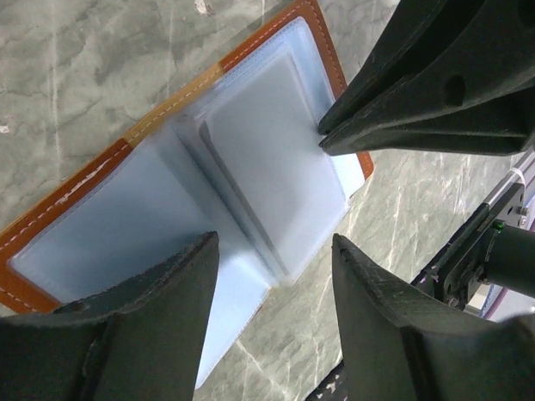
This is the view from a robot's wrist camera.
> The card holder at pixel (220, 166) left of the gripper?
yes
